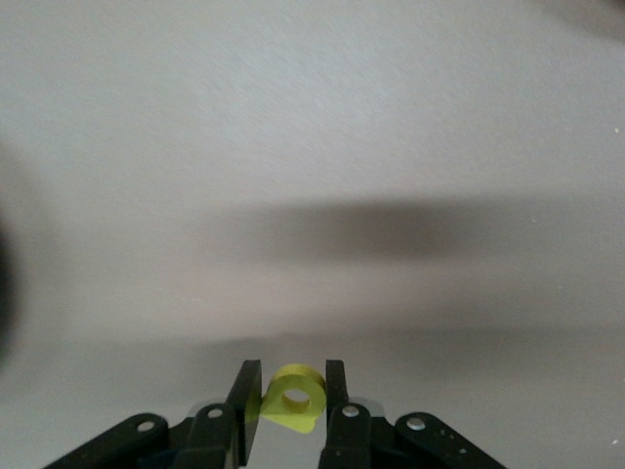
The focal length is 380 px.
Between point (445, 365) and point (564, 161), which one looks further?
point (445, 365)

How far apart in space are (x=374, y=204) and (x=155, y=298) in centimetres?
12.7

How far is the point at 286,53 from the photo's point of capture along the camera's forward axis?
0.565 feet

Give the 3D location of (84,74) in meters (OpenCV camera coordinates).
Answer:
(-0.113, -0.080, 0.183)

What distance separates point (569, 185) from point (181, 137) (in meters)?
0.19

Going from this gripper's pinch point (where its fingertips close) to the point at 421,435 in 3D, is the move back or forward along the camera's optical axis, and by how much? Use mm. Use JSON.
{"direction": "back", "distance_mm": 61}

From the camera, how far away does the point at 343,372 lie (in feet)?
0.49

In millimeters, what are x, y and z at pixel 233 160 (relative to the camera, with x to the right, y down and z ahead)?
(-40, -38, 185)

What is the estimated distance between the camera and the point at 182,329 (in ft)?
0.68

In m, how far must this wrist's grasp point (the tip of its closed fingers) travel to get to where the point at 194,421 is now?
0.06

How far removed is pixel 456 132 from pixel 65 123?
0.628 feet

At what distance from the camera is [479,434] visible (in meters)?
0.21

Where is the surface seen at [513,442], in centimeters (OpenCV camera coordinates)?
(10.8, 11.1, 20.5)

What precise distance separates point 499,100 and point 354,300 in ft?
0.38

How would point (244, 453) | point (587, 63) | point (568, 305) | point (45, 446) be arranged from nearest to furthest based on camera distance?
1. point (244, 453)
2. point (587, 63)
3. point (568, 305)
4. point (45, 446)

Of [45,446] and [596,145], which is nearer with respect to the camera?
[596,145]

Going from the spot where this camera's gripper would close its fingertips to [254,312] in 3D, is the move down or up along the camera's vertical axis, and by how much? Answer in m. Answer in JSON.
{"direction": "up", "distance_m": 0.023}

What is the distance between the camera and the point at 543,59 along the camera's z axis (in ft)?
0.54

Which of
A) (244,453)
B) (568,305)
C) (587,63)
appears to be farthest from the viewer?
(568,305)

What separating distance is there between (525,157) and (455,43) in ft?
0.20

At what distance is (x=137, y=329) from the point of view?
0.691 feet

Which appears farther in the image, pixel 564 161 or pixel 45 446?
pixel 45 446

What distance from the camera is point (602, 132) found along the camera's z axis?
0.17m

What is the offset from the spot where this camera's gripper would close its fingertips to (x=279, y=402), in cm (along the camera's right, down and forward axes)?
(-0.4, 0.1, -1.8)

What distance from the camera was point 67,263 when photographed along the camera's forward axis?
0.20 meters

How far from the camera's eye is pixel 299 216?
7.41 inches
